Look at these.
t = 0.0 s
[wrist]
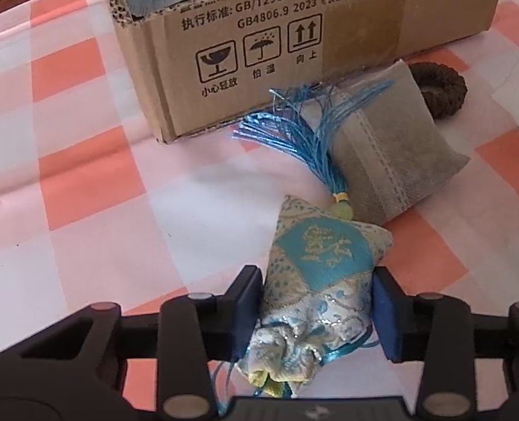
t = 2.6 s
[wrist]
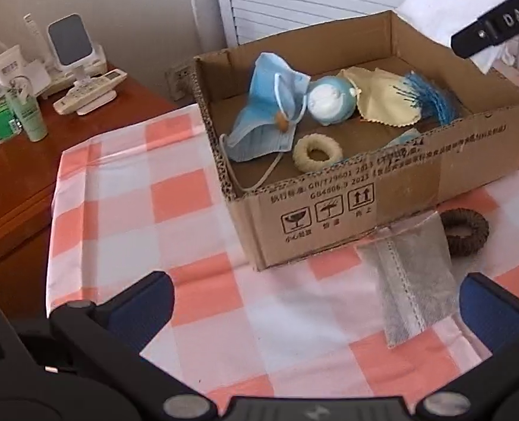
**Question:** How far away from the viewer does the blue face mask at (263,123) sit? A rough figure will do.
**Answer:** 39 cm

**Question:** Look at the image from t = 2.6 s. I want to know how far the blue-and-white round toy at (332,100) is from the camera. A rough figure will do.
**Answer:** 38 cm

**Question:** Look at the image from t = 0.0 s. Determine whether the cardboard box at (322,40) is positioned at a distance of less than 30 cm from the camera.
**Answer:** Yes

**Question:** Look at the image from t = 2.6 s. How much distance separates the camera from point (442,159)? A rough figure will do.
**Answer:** 30 cm

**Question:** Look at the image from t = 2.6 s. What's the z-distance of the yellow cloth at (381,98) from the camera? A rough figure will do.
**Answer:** 38 cm

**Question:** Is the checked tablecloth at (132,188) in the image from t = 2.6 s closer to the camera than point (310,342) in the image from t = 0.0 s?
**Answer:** No

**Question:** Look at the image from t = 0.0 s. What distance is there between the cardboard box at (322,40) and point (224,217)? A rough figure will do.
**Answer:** 10 cm

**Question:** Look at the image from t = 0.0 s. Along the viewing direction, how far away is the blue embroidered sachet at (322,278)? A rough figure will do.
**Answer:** 13 cm

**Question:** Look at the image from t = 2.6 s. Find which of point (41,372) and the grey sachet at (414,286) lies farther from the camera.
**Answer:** The grey sachet at (414,286)

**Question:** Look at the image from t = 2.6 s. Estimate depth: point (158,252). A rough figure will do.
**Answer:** 36 cm

